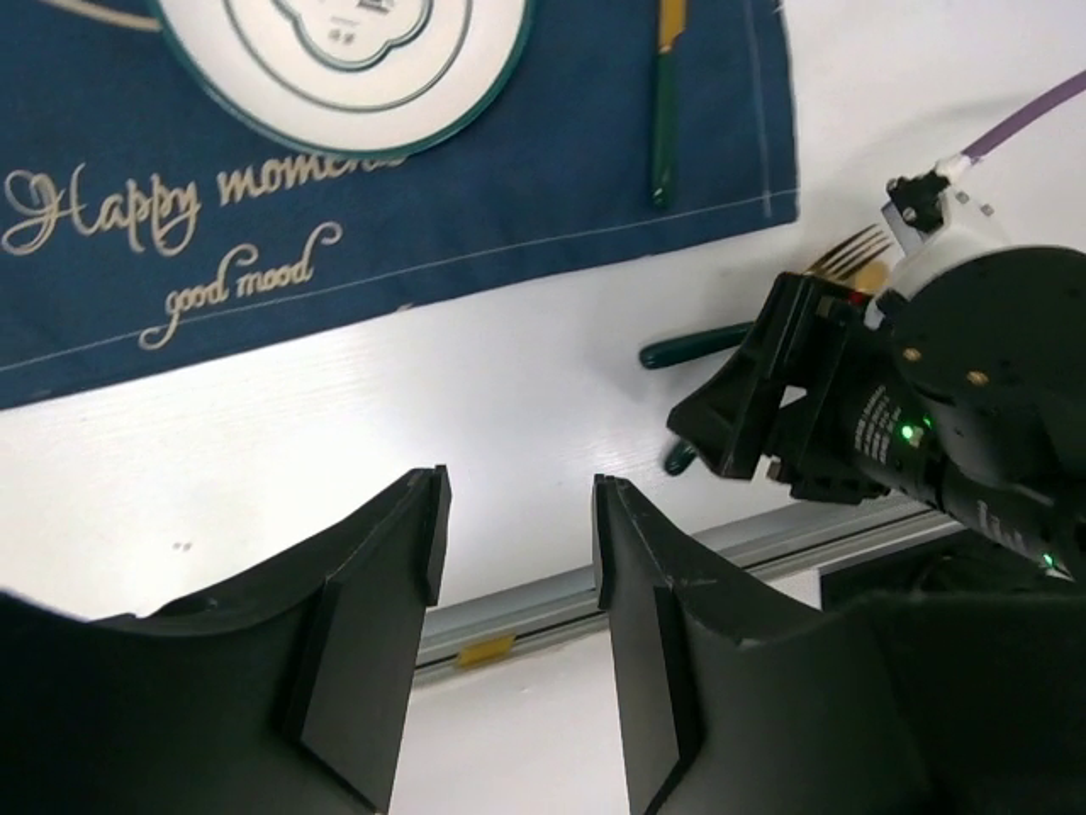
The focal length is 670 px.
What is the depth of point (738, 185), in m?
0.392
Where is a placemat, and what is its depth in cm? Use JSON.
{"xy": [509, 187], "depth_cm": 36.2}
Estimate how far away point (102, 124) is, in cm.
31.3
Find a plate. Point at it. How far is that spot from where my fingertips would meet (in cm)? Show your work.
Where the fingertips would meet: pixel (515, 488), depth ≈ 14.9 cm
Plate: pixel (408, 111), depth ≈ 33.6 cm
Forward = object depth - fingertip depth = 33.6 - 14.9 = 18.7 cm
Right of the fingertips ≈ -6.2 cm
Down from the fingertips ≈ -17.0 cm
Straight-line distance = √(forward² + right² + down²) = √(18.7² + (-6.2)² + (-17.0)²) = 26.0 cm
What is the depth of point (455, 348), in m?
0.379
